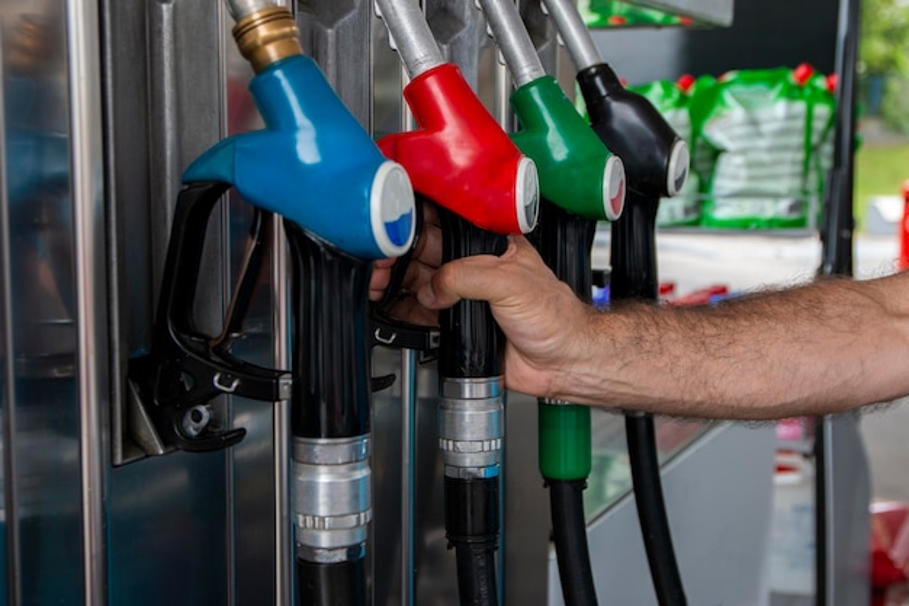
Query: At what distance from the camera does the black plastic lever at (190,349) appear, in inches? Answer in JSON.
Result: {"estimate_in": 47.9}
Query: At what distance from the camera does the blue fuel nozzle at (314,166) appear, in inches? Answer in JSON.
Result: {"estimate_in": 43.1}
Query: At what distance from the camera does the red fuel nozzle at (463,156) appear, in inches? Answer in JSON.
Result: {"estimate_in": 48.2}
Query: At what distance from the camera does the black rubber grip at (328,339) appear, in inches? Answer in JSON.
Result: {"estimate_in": 44.5}
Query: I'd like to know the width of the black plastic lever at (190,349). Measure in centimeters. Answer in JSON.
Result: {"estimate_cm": 10.5}
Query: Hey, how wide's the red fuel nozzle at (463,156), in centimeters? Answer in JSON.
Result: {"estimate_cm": 7.1}
